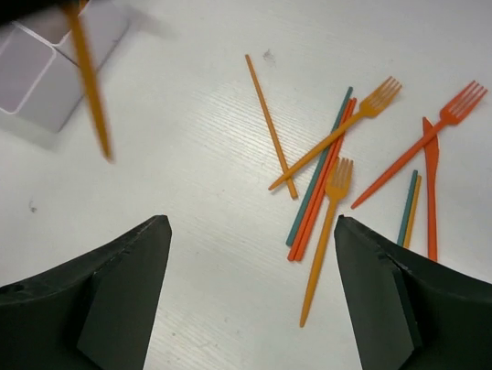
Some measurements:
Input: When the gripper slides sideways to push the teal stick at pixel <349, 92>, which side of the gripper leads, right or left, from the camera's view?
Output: right
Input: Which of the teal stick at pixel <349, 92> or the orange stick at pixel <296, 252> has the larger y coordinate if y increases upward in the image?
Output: the teal stick
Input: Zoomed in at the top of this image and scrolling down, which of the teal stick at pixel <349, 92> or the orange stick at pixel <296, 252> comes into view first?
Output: the teal stick
